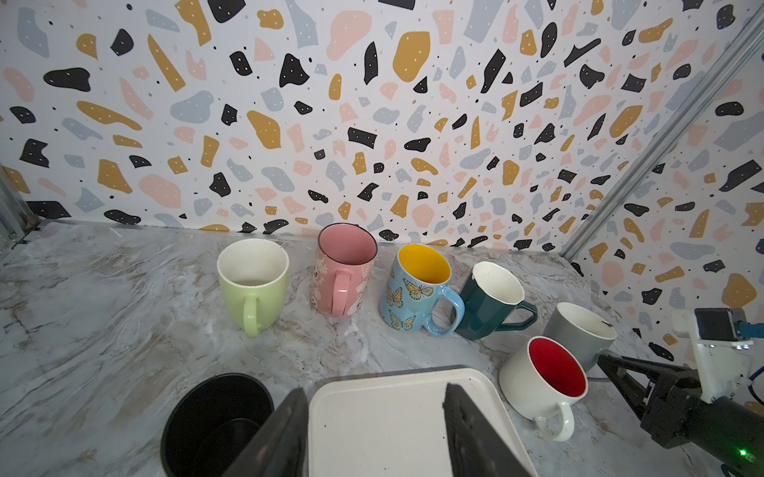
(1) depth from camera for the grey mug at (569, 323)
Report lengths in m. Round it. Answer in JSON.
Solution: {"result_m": 0.40}
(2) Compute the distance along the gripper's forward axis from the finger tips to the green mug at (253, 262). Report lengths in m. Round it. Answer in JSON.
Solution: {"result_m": 0.27}
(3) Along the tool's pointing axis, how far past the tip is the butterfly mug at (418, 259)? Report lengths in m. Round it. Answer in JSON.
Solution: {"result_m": 0.32}
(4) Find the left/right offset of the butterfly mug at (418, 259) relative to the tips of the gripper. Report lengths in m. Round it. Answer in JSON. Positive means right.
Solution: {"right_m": 0.07}
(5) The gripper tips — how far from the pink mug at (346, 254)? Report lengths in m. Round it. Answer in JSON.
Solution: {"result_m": 0.34}
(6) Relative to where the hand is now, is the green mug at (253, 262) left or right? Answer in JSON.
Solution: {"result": "left"}
